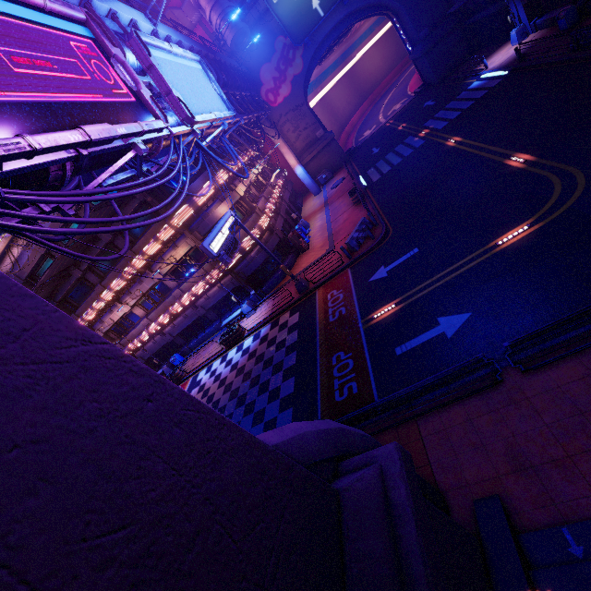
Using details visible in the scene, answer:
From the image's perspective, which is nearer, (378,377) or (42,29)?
(42,29)

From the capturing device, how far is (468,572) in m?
4.59

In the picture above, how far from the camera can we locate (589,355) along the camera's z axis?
6.92 meters

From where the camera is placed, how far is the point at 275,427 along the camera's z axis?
1326 centimetres

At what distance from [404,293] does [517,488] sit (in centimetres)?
826

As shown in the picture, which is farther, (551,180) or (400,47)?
(400,47)

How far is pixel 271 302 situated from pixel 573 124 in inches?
762

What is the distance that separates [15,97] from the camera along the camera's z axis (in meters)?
4.94

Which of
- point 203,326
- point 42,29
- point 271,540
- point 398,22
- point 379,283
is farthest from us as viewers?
point 398,22

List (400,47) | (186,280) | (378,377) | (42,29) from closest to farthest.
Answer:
(42,29) < (378,377) < (186,280) < (400,47)

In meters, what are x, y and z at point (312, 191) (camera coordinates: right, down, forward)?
(2.18, -13.25, 37.69)

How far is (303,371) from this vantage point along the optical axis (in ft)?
48.0

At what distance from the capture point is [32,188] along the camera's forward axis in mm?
6367

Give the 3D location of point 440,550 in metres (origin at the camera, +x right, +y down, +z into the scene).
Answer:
(2.11, 3.71, 4.30)

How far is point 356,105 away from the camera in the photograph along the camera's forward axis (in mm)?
58281

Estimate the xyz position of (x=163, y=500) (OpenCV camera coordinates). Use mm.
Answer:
(-1026, 1595, 2305)

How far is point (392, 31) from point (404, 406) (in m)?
79.7

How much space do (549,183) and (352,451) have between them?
1336 centimetres

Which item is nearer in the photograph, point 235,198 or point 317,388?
point 317,388

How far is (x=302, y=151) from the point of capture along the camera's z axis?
38.8 m

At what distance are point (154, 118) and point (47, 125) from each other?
4124 millimetres

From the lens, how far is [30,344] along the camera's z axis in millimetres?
2186

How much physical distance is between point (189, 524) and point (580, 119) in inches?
772
